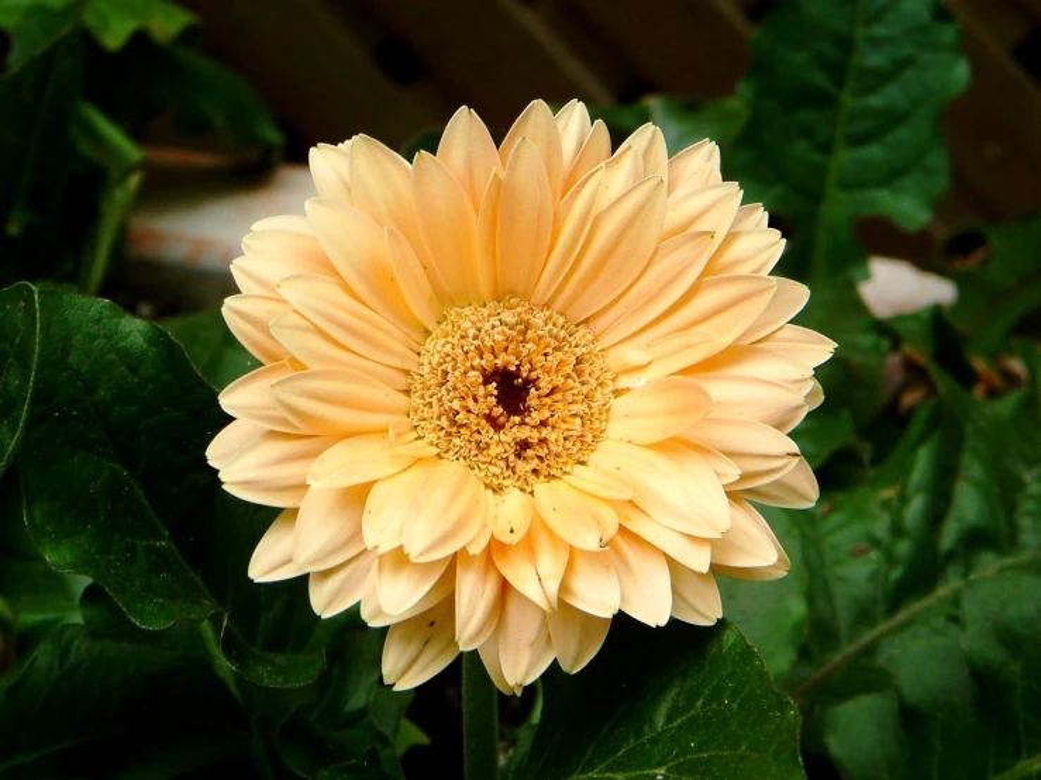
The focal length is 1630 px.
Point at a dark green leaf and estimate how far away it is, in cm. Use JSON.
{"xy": [119, 456], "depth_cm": 26.2}
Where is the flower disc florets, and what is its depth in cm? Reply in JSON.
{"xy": [512, 392], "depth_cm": 27.2}
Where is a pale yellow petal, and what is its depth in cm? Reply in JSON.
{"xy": [523, 221], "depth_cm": 24.3}
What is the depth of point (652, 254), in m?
0.243
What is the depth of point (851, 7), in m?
0.398
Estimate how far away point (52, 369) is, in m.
0.253
